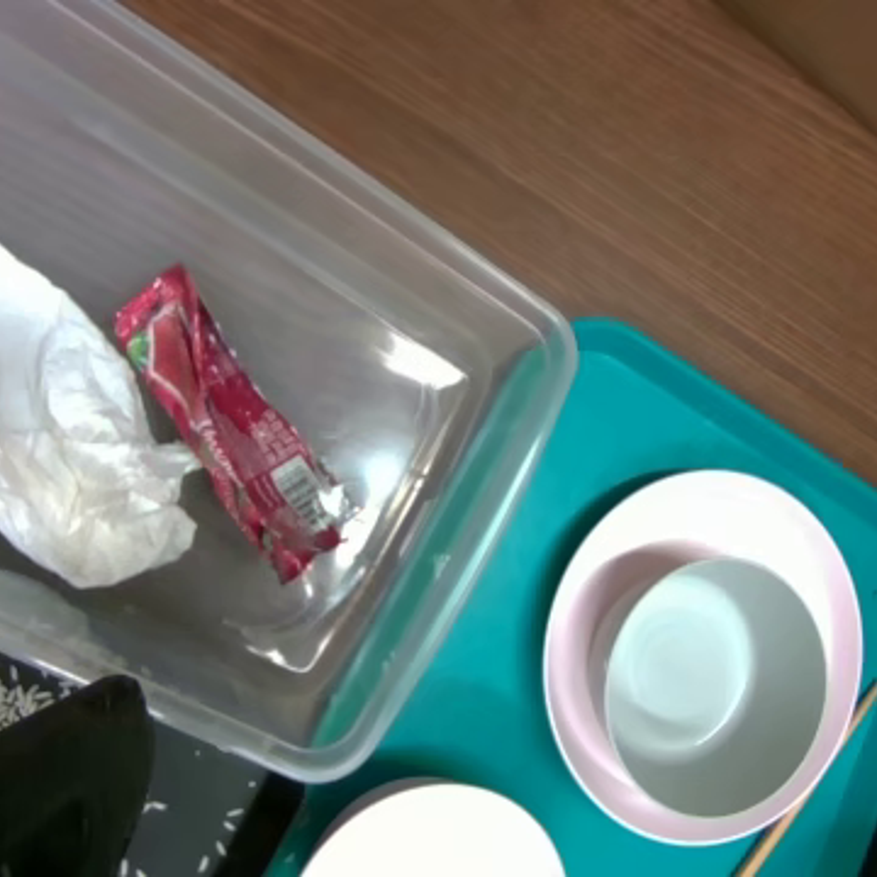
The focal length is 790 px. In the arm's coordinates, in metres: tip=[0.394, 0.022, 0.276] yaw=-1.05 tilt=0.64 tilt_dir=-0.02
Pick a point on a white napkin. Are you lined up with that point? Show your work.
White napkin: at (8, 427)
Where the gripper would land if it went straight down: (313, 567)
Gap right in the image ≈ -0.110 m
Gap up in the image ≈ 0.052 m
Image right, in the arm's axes = (cos(yaw), sin(yaw)) = (cos(-1.05), sin(-1.05)) = (0.498, -0.867)
Image up, in the arm's axes = (-sin(yaw), cos(yaw)) = (0.867, 0.498)
Move = gap right · image right + gap up · image up = -0.110 · (0.498, -0.867) + 0.052 · (0.867, 0.498) = (-0.010, 0.121) m
New position = tip + move = (0.394, 0.022) + (-0.010, 0.121) = (0.384, 0.143) m
Distance to move = √((-0.010)² + 0.121²) = 0.121 m
Lined up (within 0.02 m)? 0.121 ≥ 0.02, so no
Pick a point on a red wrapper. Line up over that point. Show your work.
Red wrapper: at (278, 490)
Where the gripper would land if it went straight down: (313, 567)
Gap right in the image ≈ -0.014 m
Gap up in the image ≈ 0.031 m
Image right, in the arm's axes = (cos(yaw), sin(yaw)) = (cos(-1.05), sin(-1.05)) = (0.498, -0.867)
Image up, in the arm's axes = (-sin(yaw), cos(yaw)) = (0.867, 0.498)
Move = gap right · image right + gap up · image up = -0.014 · (0.498, -0.867) + 0.031 · (0.867, 0.498) = (0.020, 0.028) m
New position = tip + move = (0.394, 0.022) + (0.020, 0.028) = (0.414, 0.050) m
Distance to move = √(0.020² + 0.028²) = 0.034 m
Already lined up (within 0.02 m)? 0.034 ≥ 0.02, so no
